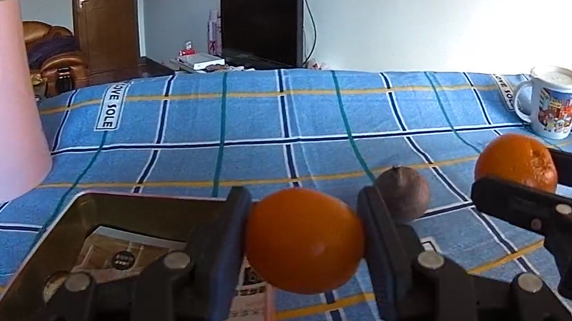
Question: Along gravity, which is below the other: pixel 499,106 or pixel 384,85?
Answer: Pixel 499,106.

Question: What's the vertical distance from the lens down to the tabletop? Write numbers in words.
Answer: Eighteen centimetres.

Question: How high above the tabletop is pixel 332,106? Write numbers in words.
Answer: Three centimetres.

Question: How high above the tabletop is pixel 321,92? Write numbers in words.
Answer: Four centimetres.

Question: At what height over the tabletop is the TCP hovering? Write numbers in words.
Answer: Ten centimetres.

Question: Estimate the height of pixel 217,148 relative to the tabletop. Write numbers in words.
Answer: Zero centimetres.

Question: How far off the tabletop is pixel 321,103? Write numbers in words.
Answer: Three centimetres.

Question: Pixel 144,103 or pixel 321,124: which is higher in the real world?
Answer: Pixel 144,103.

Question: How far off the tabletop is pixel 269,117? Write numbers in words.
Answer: Two centimetres.

